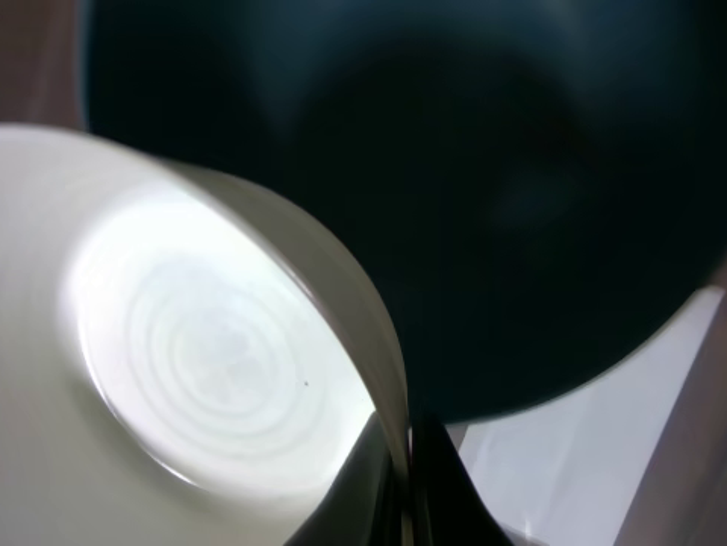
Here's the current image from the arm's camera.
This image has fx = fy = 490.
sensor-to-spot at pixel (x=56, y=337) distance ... 13.4 centimetres
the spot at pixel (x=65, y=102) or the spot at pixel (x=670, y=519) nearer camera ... the spot at pixel (x=670, y=519)
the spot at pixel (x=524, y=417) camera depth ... 20.2 centimetres
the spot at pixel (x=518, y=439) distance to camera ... 20.4 centimetres
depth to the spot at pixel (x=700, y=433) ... 18.7 centimetres
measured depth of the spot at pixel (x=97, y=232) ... 12.6 centimetres
